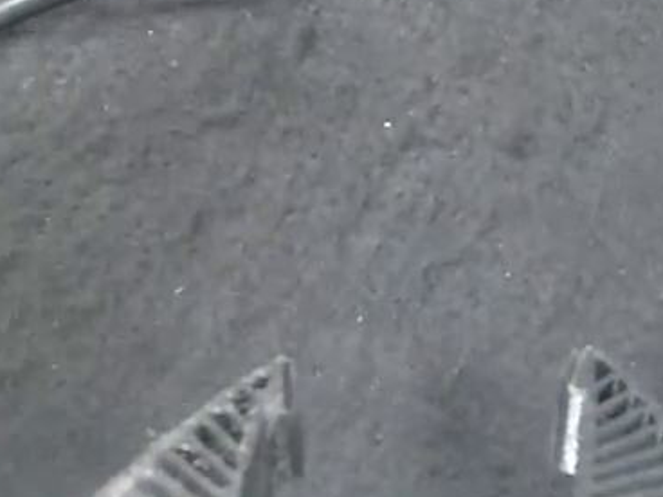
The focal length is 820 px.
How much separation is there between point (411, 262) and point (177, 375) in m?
0.051

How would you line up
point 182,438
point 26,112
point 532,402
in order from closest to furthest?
point 182,438
point 532,402
point 26,112

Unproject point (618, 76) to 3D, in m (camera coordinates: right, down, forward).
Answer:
(0.059, -0.036, 0.168)

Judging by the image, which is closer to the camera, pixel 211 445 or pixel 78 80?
pixel 211 445

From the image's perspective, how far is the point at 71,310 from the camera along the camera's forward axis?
0.545 ft

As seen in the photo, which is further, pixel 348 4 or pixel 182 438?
pixel 348 4

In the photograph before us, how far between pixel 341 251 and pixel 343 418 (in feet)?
0.109

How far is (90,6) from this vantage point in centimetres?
18.1

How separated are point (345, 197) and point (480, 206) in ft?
0.090

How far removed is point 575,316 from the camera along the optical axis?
0.157 meters

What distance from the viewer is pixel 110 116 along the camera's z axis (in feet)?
0.573

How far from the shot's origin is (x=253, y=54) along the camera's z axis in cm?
17.5

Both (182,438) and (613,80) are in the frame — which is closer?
(182,438)

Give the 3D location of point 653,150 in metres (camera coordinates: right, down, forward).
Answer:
(0.065, -0.020, 0.164)

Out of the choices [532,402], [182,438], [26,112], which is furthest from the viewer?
[26,112]

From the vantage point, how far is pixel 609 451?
104mm

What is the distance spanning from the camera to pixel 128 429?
0.523ft

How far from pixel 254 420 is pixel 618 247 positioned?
86mm

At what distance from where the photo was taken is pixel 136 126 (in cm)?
17.4

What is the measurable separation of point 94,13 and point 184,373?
8.0 centimetres

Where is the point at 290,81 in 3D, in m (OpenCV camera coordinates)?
(-0.008, -0.035, 0.173)

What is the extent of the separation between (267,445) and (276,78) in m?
0.087

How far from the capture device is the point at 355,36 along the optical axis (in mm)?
175
